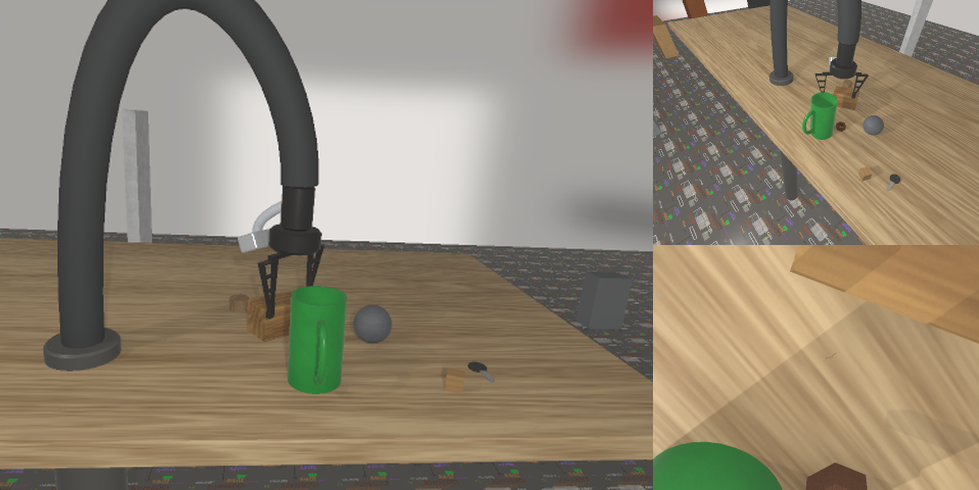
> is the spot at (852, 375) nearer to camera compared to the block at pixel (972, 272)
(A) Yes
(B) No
B
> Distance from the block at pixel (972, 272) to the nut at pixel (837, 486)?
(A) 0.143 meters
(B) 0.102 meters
B
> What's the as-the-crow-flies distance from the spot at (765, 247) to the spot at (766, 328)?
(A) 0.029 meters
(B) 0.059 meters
A
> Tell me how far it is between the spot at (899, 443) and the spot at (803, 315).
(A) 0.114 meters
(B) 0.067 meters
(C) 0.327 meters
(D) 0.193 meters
B
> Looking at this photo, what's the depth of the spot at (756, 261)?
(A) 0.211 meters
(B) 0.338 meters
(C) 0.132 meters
C
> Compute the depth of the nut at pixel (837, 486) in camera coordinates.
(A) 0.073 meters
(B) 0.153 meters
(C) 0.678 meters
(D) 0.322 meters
B
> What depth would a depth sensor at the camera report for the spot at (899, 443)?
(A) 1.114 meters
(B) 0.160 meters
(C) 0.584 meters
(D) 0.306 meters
B
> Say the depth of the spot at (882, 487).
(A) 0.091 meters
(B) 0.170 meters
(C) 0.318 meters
B
